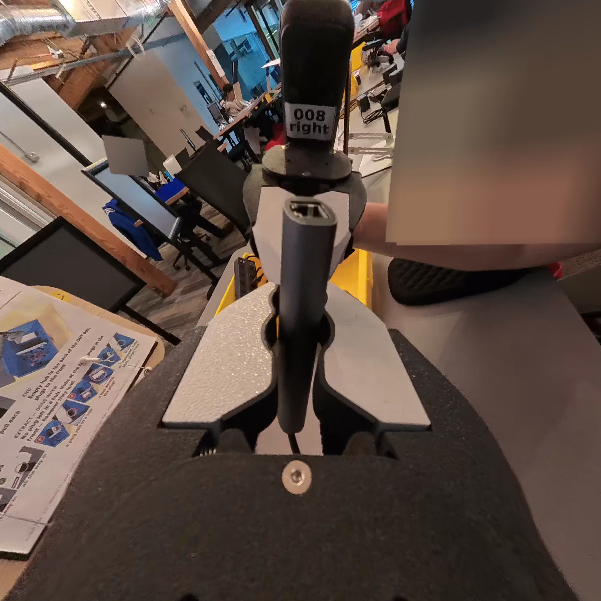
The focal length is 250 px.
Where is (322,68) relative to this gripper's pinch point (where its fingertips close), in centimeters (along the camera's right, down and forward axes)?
(1.5, -14.2, 1.9)

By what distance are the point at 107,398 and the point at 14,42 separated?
6143 millimetres

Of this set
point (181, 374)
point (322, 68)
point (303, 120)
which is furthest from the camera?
point (303, 120)

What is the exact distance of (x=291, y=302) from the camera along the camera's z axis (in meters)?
0.09

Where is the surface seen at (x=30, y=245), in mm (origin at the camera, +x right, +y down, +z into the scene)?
(-783, -160, 731)

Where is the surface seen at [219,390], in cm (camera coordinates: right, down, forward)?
(-2.2, 2.5, 7.0)

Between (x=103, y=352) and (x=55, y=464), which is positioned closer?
(x=55, y=464)

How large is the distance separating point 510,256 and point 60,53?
5.65m

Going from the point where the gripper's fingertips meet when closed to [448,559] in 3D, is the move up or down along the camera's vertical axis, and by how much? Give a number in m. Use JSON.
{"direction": "down", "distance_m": 0.050}

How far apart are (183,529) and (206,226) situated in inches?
140.34

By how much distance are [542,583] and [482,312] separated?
1.210 feet

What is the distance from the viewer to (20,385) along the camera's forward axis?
33.8cm

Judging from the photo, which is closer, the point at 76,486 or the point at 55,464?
the point at 76,486

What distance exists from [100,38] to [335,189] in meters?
7.51

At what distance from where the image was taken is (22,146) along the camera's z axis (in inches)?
146.30

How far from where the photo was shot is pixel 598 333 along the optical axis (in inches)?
22.93

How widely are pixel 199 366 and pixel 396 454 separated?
5.9cm

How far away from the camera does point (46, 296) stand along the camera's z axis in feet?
1.29

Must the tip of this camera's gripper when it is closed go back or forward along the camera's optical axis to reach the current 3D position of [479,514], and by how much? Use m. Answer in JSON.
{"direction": "back", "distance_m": 0.096}

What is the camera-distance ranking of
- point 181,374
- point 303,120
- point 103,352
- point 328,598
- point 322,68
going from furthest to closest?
point 103,352, point 303,120, point 322,68, point 181,374, point 328,598

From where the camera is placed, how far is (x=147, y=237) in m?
3.06

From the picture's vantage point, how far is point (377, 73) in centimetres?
159.8

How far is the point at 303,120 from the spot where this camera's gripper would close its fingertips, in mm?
143

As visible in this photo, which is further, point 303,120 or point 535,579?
point 303,120

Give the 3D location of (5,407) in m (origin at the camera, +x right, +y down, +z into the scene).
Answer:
(-0.377, 0.136, 0.323)

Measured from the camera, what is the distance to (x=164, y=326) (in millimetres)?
2618

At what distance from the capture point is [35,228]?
3.60 meters
